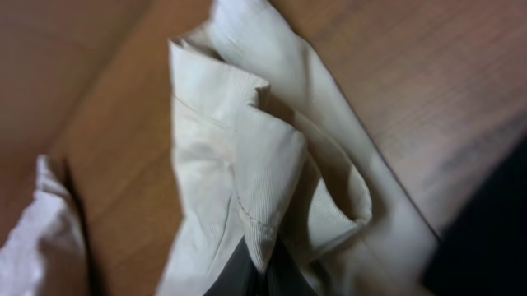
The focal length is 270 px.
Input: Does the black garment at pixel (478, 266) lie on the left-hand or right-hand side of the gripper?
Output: Measured against the claw, the black garment at pixel (478, 266) lies right.
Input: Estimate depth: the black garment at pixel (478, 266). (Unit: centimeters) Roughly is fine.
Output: The distance from the camera to the black garment at pixel (478, 266) is 9 cm.
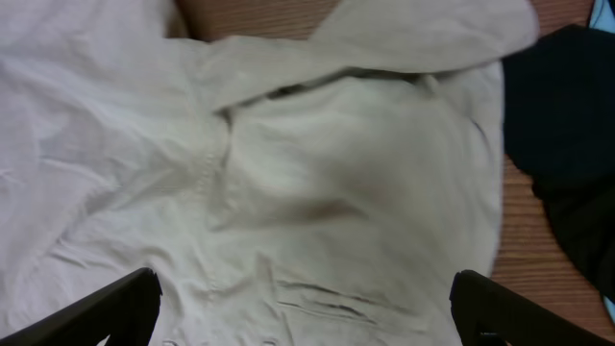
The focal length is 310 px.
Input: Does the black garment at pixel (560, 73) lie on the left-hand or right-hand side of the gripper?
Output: Measured against the claw, the black garment at pixel (560, 73) lies right.
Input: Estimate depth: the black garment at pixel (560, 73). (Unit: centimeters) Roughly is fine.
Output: The distance from the camera to the black garment at pixel (560, 73) is 25 cm.
